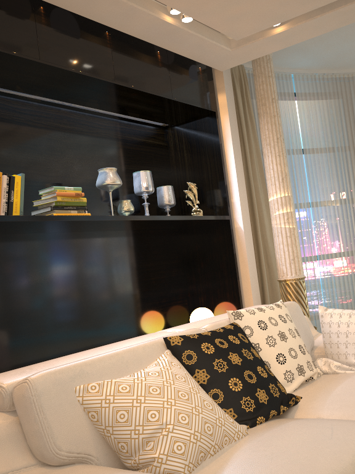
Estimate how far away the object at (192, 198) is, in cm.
450.2
